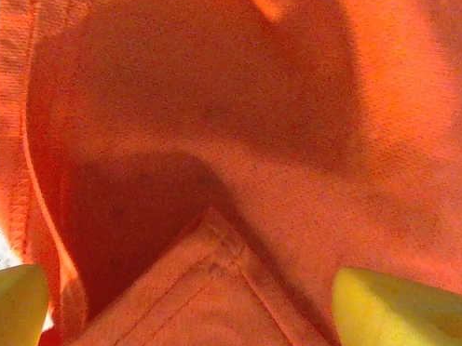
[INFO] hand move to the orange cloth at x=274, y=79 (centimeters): 2.9 to the right, then 3.9 up, then 5.4 forward
